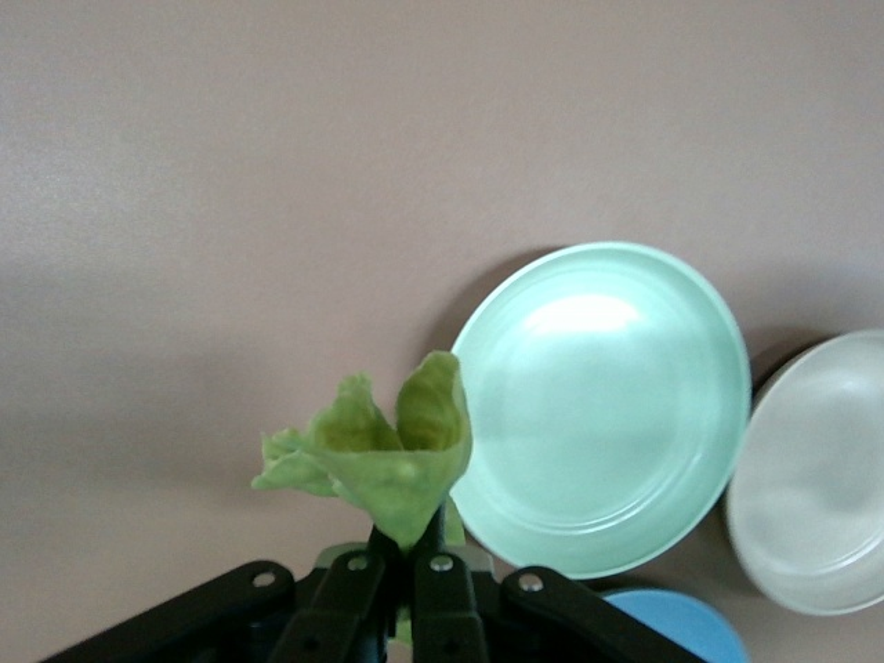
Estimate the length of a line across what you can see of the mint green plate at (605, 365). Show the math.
Actual span ≈ 19.7 cm
Opposite edges: (600, 575), (603, 244)
Span in the image = sqrt((603 - 600)^2 + (575 - 244)^2) = 331 px
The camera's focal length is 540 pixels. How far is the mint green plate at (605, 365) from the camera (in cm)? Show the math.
Depth = focal length * actual span / span in the image = 540 * 19.7 / 331 = 32.1 cm
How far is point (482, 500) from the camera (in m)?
0.299
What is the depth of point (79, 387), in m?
0.263
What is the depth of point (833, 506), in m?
0.379
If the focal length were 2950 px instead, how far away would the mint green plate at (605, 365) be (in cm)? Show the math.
Depth = focal length * actual span / span in the image = 2950 * 19.7 / 331 = 175.6 cm
